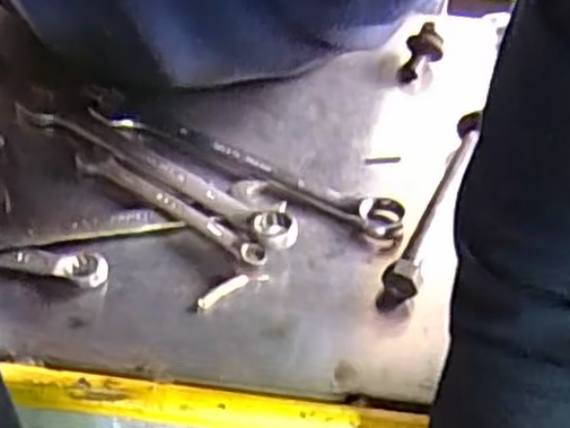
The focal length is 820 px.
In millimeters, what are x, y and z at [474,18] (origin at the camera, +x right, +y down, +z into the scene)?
(130, -134, 577)

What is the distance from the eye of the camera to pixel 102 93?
1.496ft

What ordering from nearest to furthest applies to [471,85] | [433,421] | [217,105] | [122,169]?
[433,421]
[122,169]
[217,105]
[471,85]

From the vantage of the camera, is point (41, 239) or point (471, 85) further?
point (471, 85)

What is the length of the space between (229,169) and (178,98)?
62 mm

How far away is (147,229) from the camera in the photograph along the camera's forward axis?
0.392 metres

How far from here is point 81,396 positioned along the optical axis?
0.327 m

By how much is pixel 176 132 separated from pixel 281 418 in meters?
0.176

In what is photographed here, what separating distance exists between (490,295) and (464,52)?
1.035 feet

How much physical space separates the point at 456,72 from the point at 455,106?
0.023 metres

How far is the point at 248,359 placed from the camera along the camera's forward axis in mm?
356

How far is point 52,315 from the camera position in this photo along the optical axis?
0.355 meters

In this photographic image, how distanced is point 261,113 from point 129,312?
0.162 metres

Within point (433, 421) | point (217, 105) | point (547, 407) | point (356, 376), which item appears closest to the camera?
point (547, 407)

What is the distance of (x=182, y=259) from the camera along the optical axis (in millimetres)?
388

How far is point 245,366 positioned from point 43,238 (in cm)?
11.1

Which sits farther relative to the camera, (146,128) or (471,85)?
(471,85)

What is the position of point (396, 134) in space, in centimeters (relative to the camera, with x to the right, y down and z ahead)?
(7.8, -5.5, 58.4)

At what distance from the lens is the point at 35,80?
451 mm

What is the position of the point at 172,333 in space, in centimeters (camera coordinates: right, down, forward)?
(-5.0, 5.3, 35.8)

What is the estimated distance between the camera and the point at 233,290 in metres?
0.378

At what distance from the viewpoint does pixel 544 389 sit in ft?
0.915

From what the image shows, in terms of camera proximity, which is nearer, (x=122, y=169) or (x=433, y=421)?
(x=433, y=421)
